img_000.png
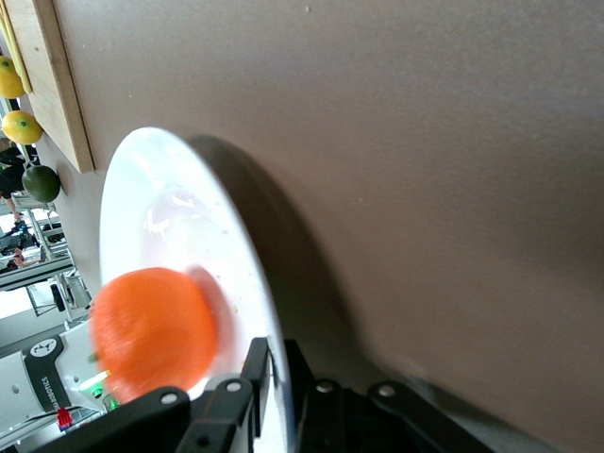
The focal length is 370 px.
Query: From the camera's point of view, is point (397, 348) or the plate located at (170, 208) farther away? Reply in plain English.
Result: The plate located at (170, 208) is deeper.
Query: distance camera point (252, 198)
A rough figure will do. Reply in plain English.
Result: Somewhere near 0.17 m.
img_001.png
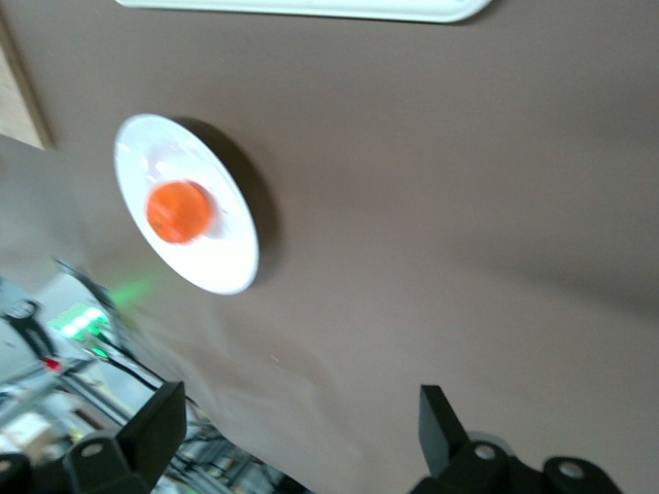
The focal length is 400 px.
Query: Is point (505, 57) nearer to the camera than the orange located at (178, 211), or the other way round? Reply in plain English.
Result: That's point (505, 57).
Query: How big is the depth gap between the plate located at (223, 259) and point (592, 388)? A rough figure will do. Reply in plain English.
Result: The plate located at (223, 259) is farther by 0.16 m.
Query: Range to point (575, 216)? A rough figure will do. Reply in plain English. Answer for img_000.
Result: Roughly 0.07 m.
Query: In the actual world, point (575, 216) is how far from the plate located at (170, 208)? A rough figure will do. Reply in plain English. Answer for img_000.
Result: About 0.20 m apart.
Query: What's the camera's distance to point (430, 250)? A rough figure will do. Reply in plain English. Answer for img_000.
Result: The depth is 0.10 m.
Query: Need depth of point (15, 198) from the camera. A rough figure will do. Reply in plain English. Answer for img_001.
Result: Roughly 0.81 m from the viewpoint.
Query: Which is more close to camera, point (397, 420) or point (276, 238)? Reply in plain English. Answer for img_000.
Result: Point (397, 420) is closest.
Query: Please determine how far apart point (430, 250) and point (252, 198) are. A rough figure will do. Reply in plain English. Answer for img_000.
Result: 0.09 m
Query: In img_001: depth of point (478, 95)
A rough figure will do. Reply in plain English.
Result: That's 0.26 m.
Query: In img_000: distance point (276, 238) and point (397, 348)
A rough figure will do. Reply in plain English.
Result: 0.07 m or so.
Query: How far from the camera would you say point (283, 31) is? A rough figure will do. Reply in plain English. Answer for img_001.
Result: 0.31 m.
